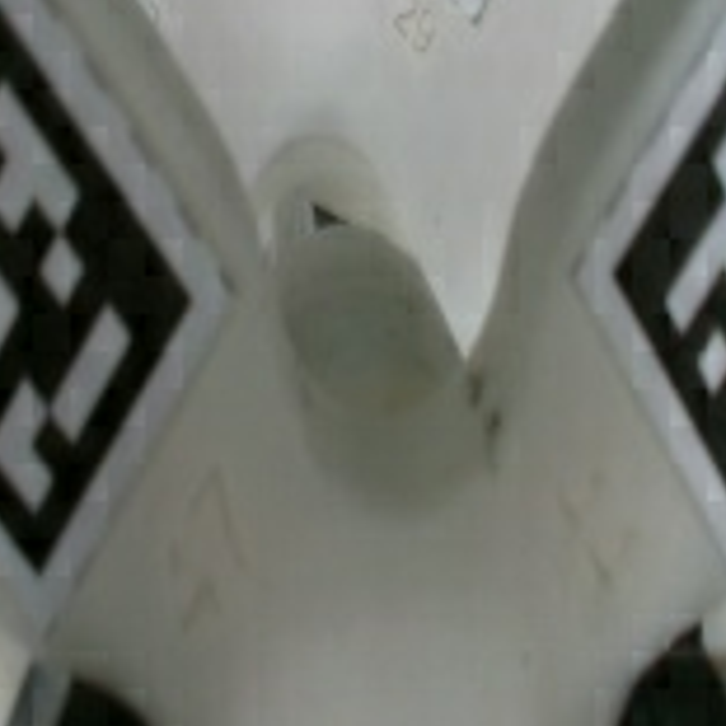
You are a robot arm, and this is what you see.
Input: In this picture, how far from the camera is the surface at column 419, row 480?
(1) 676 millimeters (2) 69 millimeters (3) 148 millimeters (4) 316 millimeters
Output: 2
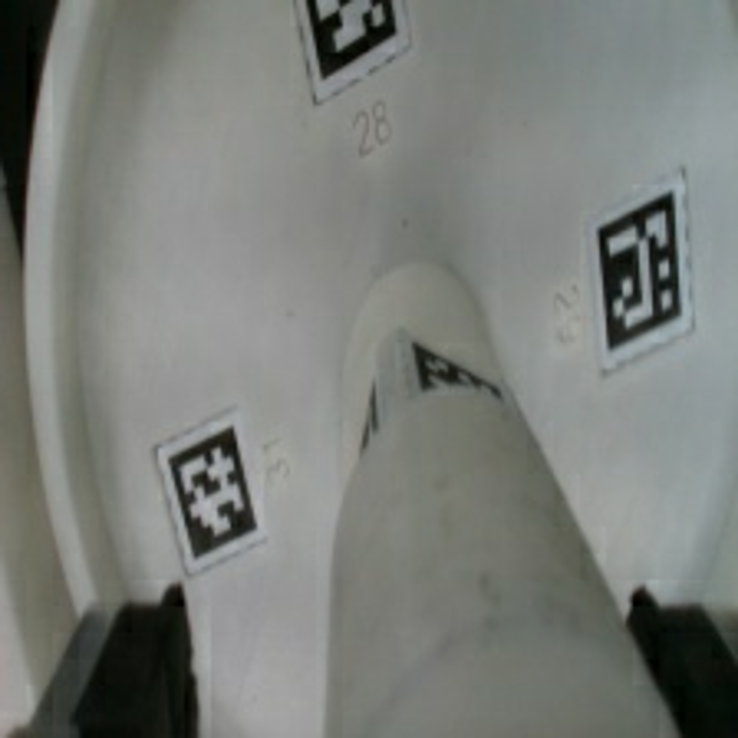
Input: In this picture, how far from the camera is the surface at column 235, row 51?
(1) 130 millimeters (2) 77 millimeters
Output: 1
